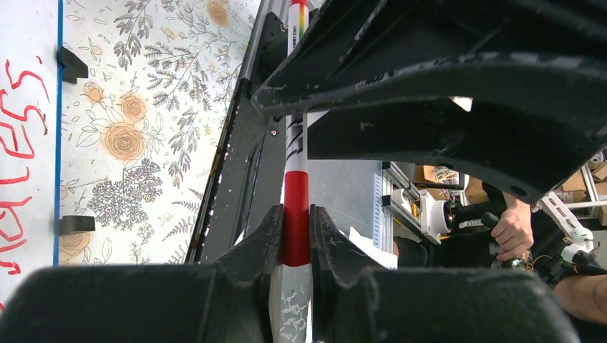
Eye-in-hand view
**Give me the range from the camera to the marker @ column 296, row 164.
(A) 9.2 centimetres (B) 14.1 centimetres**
B

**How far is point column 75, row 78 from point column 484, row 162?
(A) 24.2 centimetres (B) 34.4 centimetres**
B

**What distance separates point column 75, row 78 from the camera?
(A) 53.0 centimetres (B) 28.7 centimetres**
B

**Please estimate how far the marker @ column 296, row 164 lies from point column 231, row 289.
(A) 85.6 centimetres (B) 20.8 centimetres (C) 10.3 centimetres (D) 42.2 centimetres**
C

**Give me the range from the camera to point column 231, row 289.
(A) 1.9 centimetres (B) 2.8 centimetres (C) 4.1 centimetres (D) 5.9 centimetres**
C

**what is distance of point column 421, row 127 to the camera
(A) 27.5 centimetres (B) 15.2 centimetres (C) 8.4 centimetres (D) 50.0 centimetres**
B

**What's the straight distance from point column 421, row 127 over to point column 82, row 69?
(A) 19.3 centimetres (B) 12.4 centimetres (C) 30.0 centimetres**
C

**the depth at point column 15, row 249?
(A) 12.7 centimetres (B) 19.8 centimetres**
B

